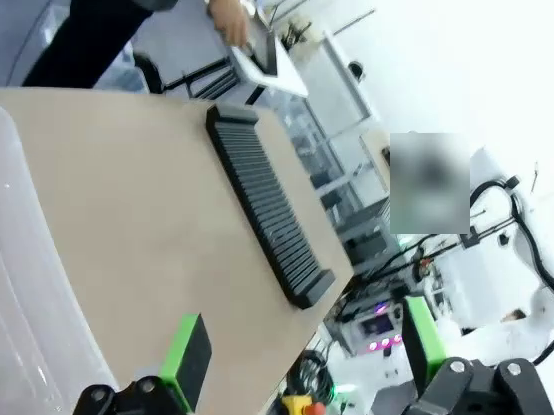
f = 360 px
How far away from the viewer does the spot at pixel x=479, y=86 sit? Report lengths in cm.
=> That's 352.6 cm.
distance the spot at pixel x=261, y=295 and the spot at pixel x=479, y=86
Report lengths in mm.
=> They're about 3983 mm apart.
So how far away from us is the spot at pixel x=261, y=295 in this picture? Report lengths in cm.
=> Estimated at 68.8 cm.
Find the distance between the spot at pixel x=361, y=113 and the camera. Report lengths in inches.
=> Close to 147.3 in.
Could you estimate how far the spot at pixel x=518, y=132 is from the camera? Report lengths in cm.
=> It's roughly 343.7 cm from the lens.
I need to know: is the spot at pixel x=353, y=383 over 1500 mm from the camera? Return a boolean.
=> False
